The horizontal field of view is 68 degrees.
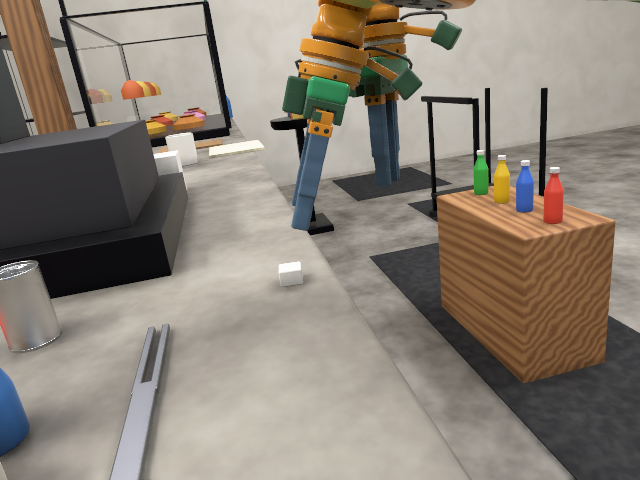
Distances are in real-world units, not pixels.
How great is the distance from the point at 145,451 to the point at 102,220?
46.2cm

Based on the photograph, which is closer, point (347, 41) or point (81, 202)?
point (347, 41)

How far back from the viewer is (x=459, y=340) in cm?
215.0

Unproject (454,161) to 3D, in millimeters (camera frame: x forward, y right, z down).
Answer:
(5851, 1647, -961)

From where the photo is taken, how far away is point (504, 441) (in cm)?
157.9

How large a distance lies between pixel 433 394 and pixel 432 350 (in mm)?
305

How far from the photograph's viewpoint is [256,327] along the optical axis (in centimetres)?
53.4

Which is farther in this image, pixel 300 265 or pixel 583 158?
pixel 583 158

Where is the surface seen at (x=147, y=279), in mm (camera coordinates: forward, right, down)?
(714, -258, 59)

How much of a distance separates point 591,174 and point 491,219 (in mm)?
3299

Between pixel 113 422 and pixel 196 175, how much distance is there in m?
1.210

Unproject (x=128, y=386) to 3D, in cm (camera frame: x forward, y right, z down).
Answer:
(45.7, -18.3, 14.0)

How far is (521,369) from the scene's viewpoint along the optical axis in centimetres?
181.4

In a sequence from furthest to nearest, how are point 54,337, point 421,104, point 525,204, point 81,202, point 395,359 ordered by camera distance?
1. point 421,104
2. point 395,359
3. point 525,204
4. point 81,202
5. point 54,337

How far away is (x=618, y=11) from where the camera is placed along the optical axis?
6.021 meters

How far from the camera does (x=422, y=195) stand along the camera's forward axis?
15.001 feet

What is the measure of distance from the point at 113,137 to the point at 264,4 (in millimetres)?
5019

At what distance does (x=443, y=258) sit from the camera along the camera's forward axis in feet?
7.647

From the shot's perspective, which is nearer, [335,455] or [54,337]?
[335,455]

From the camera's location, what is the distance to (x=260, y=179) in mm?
1340

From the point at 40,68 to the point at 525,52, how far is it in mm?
5391

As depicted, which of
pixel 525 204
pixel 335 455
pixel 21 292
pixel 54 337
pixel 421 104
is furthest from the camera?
pixel 421 104

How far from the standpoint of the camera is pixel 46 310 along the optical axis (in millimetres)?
557
